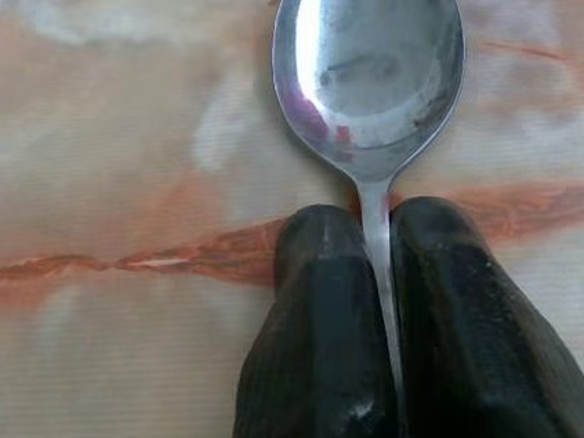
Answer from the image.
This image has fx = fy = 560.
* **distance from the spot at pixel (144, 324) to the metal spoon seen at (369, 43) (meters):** 0.075
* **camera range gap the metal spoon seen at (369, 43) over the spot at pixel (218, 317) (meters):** 0.022
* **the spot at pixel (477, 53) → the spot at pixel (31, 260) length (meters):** 0.103
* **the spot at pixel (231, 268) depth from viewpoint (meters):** 0.106
